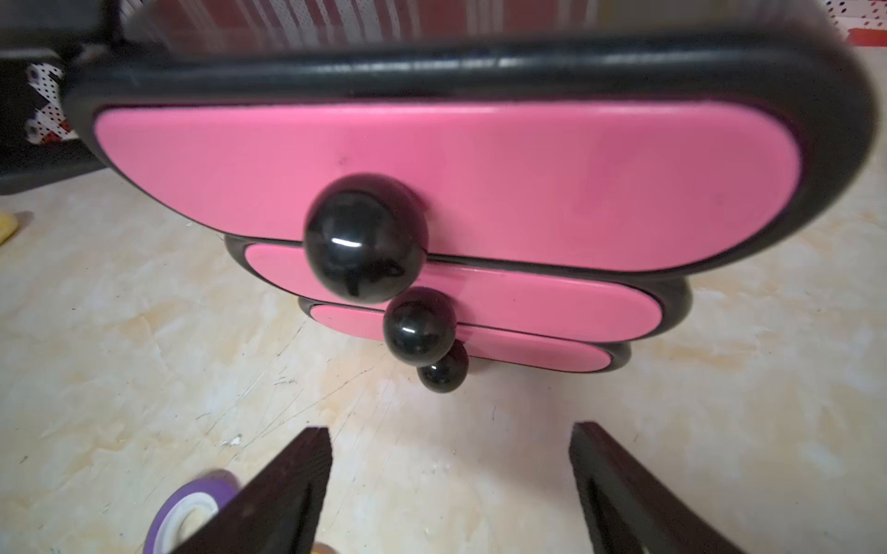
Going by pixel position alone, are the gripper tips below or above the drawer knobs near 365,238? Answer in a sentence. The gripper tips appear below the drawer knobs near 365,238 in the frame.
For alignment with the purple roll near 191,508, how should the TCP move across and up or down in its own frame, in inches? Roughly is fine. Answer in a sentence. I'd say 6 inches left and 5 inches down.
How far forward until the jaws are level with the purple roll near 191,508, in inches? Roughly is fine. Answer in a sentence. It's 2 inches.
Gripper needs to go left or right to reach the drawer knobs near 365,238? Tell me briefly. Left, I think.
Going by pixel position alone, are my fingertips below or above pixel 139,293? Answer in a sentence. In the picture, the fingertips are below pixel 139,293.
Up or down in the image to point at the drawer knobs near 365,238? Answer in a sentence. Head up to aim at the drawer knobs near 365,238.
